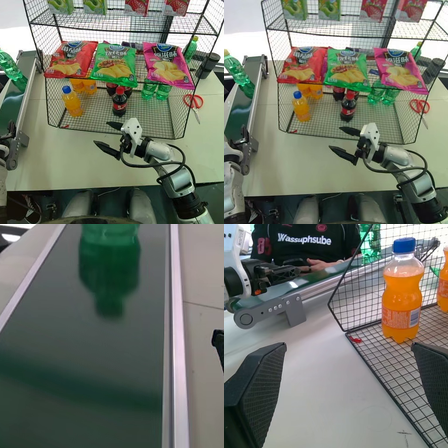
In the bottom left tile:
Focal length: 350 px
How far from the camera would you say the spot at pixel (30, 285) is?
About 20.9 cm.
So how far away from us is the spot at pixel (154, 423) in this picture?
Close to 13.7 cm.
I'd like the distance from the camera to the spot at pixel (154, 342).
Roughly 17.2 cm.
